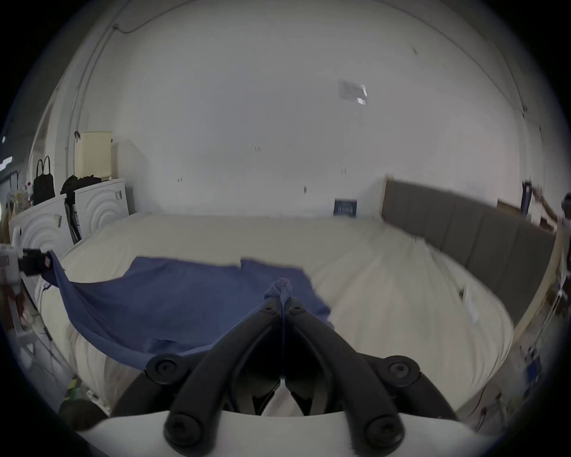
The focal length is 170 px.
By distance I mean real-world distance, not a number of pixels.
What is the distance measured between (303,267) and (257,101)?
1127 millimetres

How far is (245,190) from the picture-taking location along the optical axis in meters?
1.164

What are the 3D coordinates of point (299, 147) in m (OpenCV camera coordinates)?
(0.091, -0.554, 1.064)

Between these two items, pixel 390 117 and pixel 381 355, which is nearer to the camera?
pixel 381 355

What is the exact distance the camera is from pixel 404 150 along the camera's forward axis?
1.025 meters

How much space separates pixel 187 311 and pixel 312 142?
114.5 centimetres

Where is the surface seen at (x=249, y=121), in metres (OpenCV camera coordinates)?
(-0.254, -0.743, 1.003)

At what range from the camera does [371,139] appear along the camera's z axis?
1.022 metres

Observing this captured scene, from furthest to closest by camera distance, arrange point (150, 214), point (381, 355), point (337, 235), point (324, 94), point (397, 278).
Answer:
point (150, 214), point (324, 94), point (337, 235), point (397, 278), point (381, 355)

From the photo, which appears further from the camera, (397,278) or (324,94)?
(324,94)

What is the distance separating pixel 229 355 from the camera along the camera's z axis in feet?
0.169

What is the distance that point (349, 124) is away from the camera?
3.263 feet

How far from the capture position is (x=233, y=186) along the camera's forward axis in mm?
1156

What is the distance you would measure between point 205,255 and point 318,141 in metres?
0.990

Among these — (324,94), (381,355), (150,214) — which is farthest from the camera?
(150,214)

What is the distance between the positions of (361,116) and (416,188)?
2.193 ft

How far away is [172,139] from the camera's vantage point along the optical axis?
3.371ft

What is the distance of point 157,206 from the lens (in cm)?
121.2

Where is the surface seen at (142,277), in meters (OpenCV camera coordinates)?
(-0.433, 0.148, 0.375)

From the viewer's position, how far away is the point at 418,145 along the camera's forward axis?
0.997m

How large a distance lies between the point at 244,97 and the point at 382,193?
4.073 feet

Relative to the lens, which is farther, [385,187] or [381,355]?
[385,187]

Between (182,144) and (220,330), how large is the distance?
133.3 centimetres
